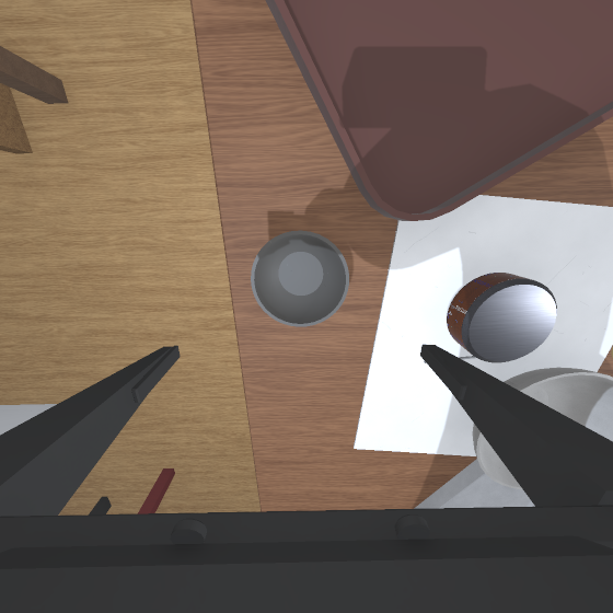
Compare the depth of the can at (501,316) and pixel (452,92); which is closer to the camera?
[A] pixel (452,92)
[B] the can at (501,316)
[A]
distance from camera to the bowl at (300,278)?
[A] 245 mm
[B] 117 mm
[A]
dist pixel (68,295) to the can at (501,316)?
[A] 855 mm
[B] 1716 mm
[B]
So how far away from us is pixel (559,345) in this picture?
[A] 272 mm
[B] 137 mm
[A]
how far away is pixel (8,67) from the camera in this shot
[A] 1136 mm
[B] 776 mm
[B]
